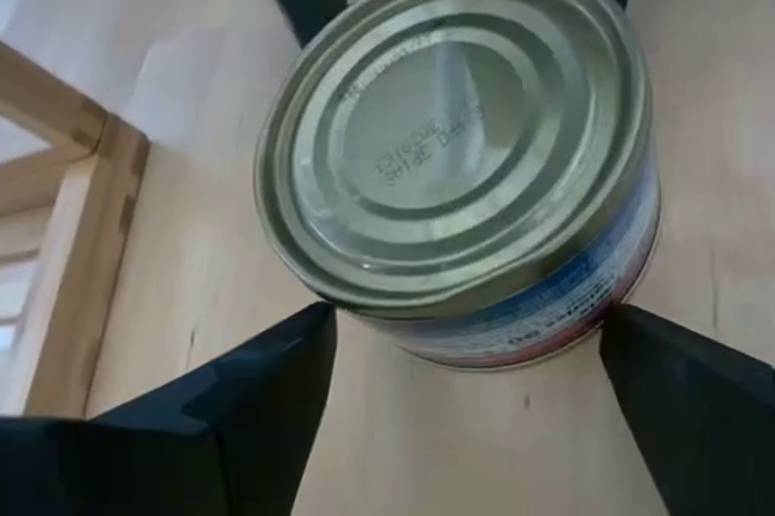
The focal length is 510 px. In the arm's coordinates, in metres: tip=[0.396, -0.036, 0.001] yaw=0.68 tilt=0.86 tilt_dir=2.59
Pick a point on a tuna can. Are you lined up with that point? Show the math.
Tuna can: at (459, 178)
Going straight down, the gripper lands at: (459, 327)
Error right in the picture ≈ 0.010 m
Error up in the picture ≈ 0.015 m
Picture right, in the arm's axes = (cos(yaw), sin(yaw)) = (cos(0.68), sin(0.68)) = (0.778, 0.629)
Picture up, in the arm's axes = (-sin(yaw), cos(yaw)) = (-0.629, 0.778)
Move = error right × picture right + error up × picture up = 0.010 × (0.778, 0.629) + 0.015 × (-0.629, 0.778) = (-0.002, 0.018) m
Goal = tip + move = (0.396, -0.036) + (-0.002, 0.018) = (0.394, -0.018) m
Length of the move = √((-0.002)² + 0.018²) = 0.018 m
Lined up (within 0.02 m)? 0.018 < 0.02, so yes
